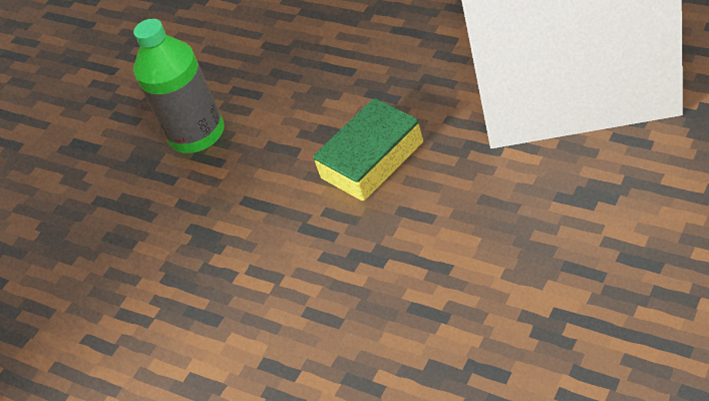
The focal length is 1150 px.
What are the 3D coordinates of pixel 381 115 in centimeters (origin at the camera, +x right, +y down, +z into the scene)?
(2.9, -9.0, 121.0)

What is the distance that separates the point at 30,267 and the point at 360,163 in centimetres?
37.3

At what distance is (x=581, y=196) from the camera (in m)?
1.13

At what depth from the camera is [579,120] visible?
1.17m

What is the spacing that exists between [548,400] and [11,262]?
0.60 meters

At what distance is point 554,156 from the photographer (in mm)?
1167

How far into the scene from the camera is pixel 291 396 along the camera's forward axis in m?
1.05

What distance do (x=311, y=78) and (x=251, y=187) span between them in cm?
16.9

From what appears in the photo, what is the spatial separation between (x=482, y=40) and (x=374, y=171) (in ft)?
0.60

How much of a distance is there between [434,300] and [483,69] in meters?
0.23

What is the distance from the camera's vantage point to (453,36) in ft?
4.33

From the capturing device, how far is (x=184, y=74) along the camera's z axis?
1215 millimetres

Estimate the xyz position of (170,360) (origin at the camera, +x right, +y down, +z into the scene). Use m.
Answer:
(-0.177, 0.154, 1.108)

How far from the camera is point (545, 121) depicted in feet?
3.83

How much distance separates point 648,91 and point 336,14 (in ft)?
1.38

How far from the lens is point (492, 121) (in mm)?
1164

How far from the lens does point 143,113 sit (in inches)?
53.19

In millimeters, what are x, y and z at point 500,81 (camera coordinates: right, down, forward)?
(144, -117, 1123)
